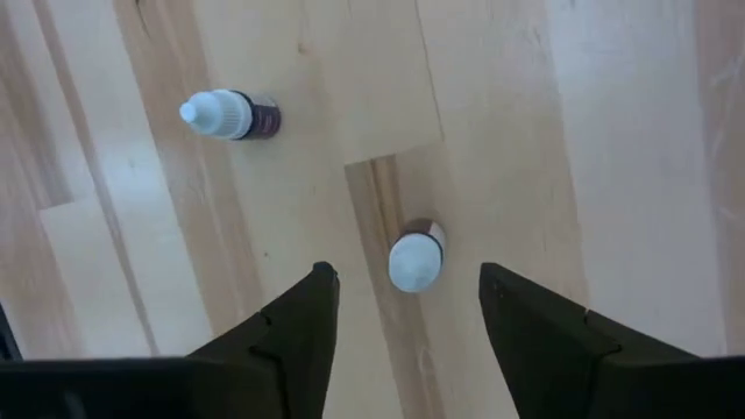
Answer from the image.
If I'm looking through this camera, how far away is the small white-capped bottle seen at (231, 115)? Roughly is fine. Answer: Depth: 13 cm.
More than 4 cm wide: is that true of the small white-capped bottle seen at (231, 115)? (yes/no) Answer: no
